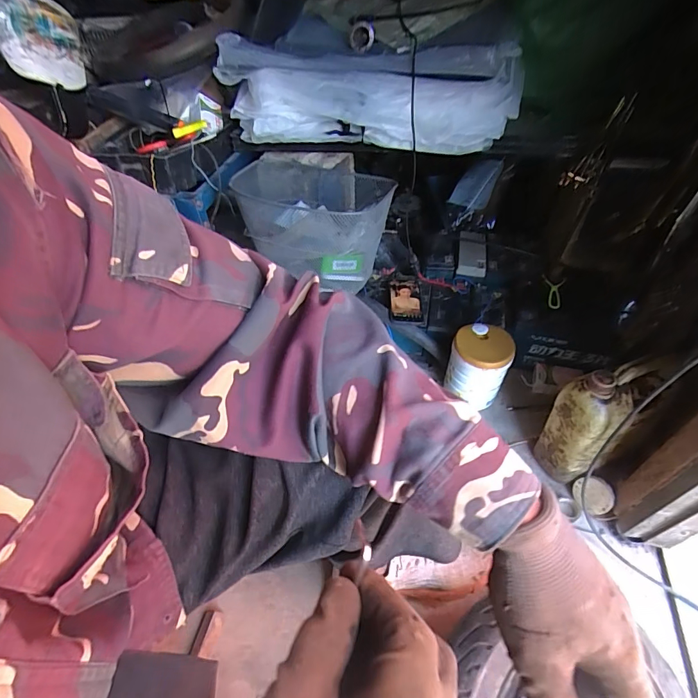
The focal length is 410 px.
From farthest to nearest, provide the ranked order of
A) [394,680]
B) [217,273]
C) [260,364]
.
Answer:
[260,364] > [217,273] > [394,680]

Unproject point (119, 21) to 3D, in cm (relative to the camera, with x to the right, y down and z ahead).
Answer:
(-54.3, -77.3, 96.5)

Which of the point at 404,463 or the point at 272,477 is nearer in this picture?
the point at 404,463

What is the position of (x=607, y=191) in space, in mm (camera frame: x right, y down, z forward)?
(531, -323, 839)

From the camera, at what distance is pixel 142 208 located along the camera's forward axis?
23.5 centimetres

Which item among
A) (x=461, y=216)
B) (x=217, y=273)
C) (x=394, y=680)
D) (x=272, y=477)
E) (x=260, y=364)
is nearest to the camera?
(x=394, y=680)

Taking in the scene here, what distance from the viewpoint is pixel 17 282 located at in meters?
0.18

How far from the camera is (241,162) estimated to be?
3.073 feet

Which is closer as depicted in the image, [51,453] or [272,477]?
[51,453]

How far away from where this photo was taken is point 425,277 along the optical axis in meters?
1.06

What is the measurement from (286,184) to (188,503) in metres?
0.81

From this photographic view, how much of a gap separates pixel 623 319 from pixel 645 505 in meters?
0.46

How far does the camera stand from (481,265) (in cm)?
104.5

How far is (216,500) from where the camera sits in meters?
0.35

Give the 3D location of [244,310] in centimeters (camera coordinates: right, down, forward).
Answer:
(-7.3, -2.6, 28.4)

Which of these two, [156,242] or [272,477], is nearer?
[156,242]

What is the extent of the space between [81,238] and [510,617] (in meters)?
0.32

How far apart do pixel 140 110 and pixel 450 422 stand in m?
0.89

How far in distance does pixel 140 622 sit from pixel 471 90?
898 millimetres

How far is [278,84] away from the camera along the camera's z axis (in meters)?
0.77

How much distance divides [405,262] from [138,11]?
0.87 m

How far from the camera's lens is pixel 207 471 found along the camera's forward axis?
0.35 m

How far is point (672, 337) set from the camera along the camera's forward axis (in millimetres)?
705
